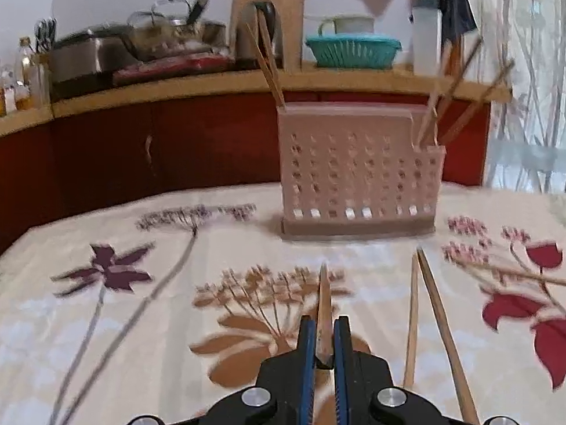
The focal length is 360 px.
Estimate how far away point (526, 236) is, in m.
0.42
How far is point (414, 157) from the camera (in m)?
0.37
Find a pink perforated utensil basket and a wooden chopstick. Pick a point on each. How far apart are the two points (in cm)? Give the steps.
Pink perforated utensil basket: at (355, 175), depth ≈ 37.0 cm
Wooden chopstick: at (465, 400), depth ≈ 19.9 cm
Difference across the image ≈ 17.9 cm
Depth difference = 37.0 - 19.9 = 17.1 cm
Straight-line distance = sqrt(difference across the image^2 + depth difference^2) = sqrt(17.9^2 + 17.1^2) = 24.8 cm
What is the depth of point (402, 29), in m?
1.09
